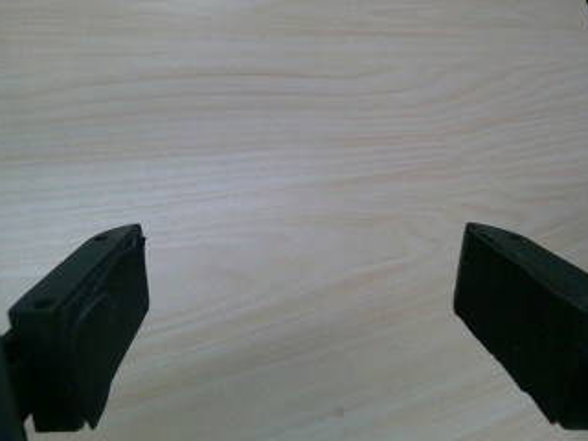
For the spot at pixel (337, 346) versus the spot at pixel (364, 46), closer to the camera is the spot at pixel (337, 346).
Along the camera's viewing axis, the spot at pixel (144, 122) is twenty-three centimetres out.
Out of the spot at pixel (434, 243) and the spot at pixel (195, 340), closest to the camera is the spot at pixel (195, 340).
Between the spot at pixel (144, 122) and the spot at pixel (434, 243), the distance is twenty-one centimetres.
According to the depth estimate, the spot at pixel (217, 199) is twenty-four centimetres from the camera.
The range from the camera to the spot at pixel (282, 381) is twenty-three centimetres.
